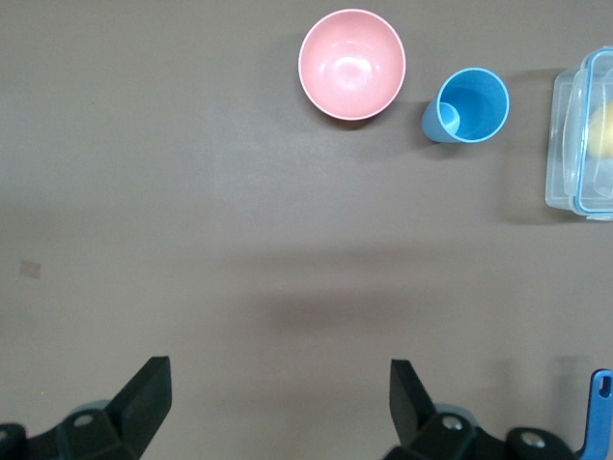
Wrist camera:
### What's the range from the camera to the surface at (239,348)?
562 mm, roughly.

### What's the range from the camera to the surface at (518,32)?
514 mm, roughly.

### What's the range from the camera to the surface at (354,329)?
558 mm, roughly.

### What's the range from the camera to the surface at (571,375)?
566 mm, roughly.

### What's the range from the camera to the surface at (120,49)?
517 mm, roughly.

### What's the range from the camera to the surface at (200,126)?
528 mm, roughly.

